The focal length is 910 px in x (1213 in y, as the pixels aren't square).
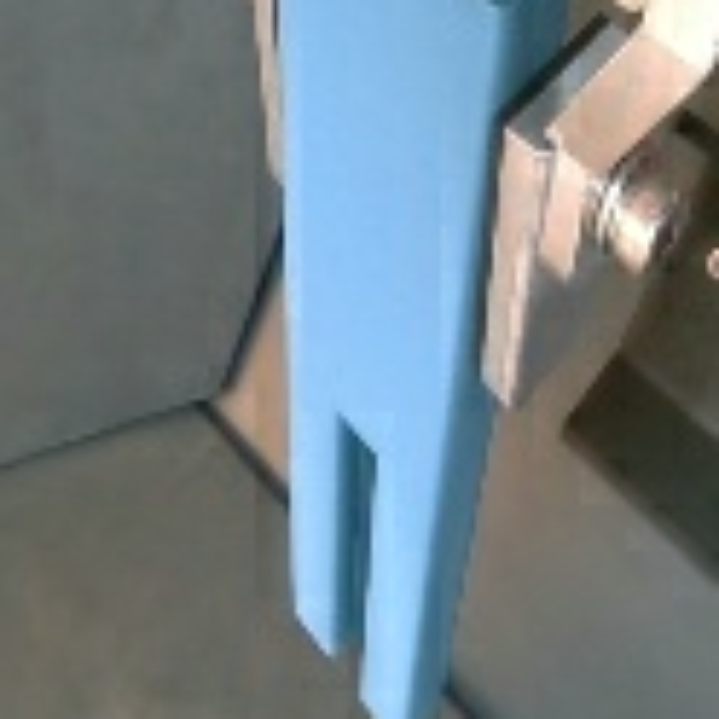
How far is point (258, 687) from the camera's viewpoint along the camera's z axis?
43.7cm

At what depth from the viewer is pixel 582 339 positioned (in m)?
0.396

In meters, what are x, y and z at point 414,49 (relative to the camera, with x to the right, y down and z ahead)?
(0.007, -0.029, 0.113)

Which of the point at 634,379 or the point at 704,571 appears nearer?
the point at 704,571

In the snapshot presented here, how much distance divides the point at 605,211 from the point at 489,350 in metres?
0.032

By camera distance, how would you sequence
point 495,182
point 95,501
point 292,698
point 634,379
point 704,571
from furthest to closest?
point 95,501, point 292,698, point 634,379, point 704,571, point 495,182

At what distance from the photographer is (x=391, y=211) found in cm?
13.0

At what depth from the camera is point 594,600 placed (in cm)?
39.8

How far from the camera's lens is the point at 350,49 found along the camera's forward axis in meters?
0.121

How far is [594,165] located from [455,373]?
0.043 meters

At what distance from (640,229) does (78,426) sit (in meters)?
0.439

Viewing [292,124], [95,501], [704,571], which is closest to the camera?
[292,124]

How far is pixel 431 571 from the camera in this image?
170 millimetres

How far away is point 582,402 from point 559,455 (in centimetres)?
3.9

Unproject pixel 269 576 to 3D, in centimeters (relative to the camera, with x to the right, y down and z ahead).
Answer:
(-4.6, 8.4, 46.1)

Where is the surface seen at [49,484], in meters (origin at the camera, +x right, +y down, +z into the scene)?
(-0.169, 0.051, 0.493)

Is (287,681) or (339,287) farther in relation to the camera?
(287,681)

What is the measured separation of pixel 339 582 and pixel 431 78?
0.111 meters

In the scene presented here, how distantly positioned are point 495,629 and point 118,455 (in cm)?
21.8

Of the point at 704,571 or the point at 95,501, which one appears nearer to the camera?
the point at 704,571

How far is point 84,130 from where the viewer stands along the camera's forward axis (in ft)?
1.450

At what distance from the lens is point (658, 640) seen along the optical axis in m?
0.384

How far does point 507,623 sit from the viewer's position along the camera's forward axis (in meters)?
0.420
